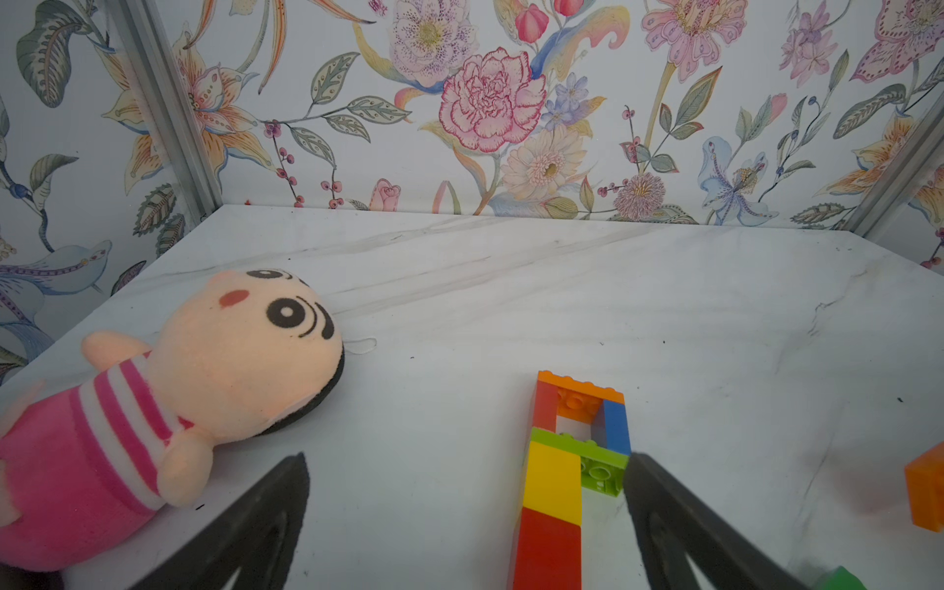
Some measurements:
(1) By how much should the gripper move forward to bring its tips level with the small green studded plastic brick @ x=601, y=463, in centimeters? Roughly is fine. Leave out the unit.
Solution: 7
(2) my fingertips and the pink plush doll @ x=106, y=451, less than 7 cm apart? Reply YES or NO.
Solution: NO
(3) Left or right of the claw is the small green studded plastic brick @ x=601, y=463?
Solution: right
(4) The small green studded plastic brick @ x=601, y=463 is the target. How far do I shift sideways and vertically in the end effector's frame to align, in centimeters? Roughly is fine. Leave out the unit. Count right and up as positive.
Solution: [8, -10]
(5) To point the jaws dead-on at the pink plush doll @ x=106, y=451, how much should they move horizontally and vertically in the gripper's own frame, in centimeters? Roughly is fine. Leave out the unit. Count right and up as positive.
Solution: [-17, -5]
